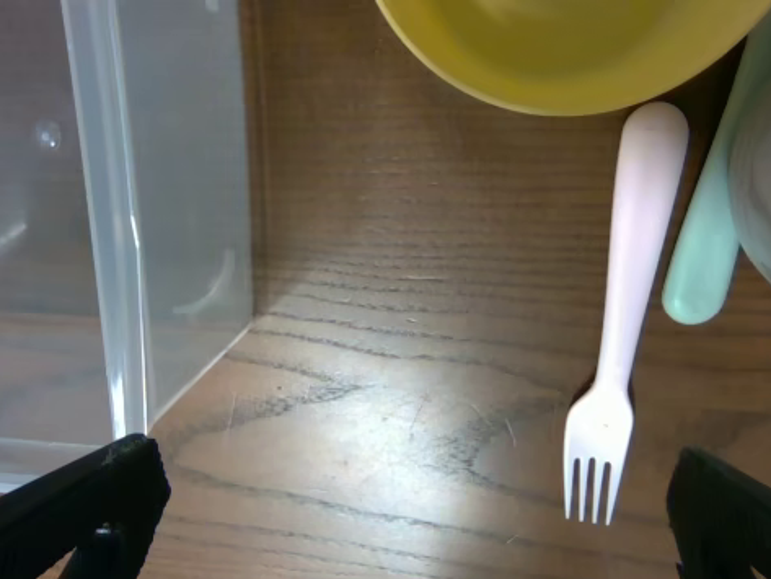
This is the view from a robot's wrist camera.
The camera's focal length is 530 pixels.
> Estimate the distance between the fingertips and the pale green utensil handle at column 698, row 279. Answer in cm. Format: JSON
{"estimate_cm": 14.3}
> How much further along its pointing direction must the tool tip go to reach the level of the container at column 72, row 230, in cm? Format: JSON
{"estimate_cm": 14.1}
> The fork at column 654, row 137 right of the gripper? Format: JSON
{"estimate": true}
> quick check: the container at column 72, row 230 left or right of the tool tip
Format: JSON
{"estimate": "left"}
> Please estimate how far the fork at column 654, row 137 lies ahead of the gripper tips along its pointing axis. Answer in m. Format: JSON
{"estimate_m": 0.111}
